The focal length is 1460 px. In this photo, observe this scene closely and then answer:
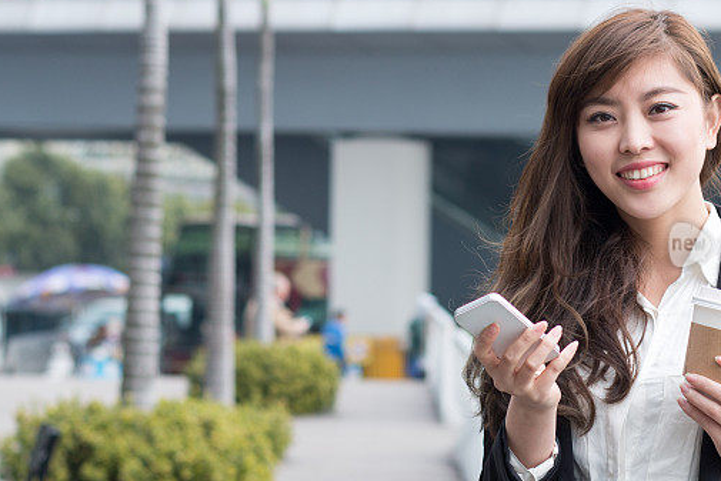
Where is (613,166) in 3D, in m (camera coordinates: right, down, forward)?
(0.39, -0.11, 2.21)

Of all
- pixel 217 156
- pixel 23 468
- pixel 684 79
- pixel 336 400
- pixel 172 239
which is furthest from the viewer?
pixel 172 239

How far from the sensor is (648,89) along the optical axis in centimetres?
219

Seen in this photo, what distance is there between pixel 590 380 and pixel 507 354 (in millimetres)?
187

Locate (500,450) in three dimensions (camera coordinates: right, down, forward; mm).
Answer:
(213, 320, 2213)

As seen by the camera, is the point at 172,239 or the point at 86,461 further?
the point at 172,239

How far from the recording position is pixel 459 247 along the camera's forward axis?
1356 inches

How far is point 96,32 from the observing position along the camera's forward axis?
2639cm

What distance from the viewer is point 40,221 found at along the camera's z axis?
211ft

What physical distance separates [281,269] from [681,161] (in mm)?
31219

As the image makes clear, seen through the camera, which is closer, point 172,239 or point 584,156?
point 584,156

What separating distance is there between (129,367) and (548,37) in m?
15.8

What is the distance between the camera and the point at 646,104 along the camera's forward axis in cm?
218

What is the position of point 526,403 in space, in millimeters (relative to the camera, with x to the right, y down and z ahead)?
(239, 235, 2097)

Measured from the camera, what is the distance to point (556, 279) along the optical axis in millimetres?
2312

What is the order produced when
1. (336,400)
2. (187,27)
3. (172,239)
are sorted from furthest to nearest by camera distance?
1. (172,239)
2. (187,27)
3. (336,400)

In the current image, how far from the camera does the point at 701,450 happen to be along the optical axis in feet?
6.93

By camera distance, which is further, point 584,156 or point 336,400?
point 336,400

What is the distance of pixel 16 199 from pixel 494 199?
33.9 meters

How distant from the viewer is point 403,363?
98.8 ft

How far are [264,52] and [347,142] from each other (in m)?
9.84

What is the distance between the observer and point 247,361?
733 inches

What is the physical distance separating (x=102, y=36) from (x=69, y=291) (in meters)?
11.8
